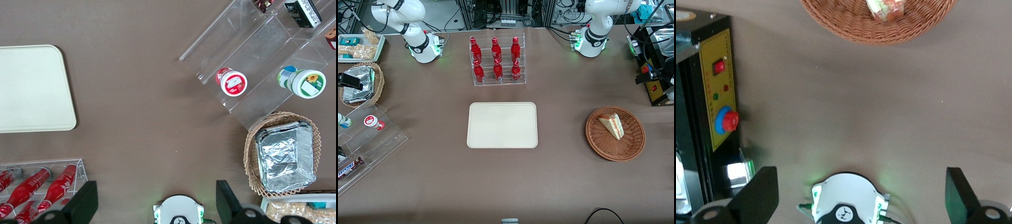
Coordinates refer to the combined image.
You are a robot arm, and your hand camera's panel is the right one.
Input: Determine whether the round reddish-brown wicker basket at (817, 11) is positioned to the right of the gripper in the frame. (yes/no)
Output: No
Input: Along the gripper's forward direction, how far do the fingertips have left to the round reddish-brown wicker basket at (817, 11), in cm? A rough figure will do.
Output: 35 centimetres.
